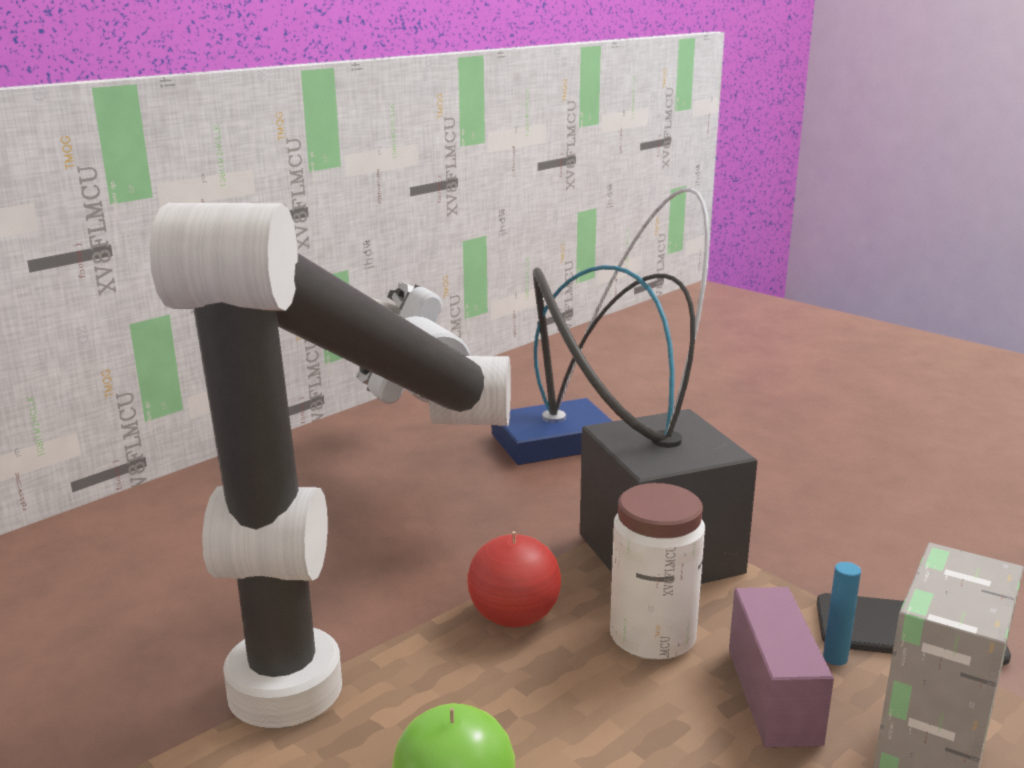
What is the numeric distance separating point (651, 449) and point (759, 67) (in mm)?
3427

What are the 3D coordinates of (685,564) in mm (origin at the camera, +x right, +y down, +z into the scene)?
(133, 139, 770)

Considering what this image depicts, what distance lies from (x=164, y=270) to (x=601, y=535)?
489 mm

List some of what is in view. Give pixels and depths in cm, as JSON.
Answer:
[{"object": "cylinder", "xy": [841, 613], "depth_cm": 77.9}]

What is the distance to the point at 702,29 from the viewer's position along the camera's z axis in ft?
12.245

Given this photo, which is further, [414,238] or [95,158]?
[414,238]

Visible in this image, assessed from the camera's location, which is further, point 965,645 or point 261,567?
point 261,567

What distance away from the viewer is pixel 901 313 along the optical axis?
12.952 ft

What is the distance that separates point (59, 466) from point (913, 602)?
81.5 cm

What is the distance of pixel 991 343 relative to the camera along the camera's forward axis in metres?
3.644

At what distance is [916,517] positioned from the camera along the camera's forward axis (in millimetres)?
1015

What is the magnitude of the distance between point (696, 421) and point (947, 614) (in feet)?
1.187

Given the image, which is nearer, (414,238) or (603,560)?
(603,560)

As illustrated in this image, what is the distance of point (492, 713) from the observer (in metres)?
0.749

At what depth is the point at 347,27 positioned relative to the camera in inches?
118.57

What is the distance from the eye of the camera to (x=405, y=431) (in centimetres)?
121.3

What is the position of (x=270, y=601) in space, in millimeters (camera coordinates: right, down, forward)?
(-171, 154, 711)

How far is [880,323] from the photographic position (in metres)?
1.572
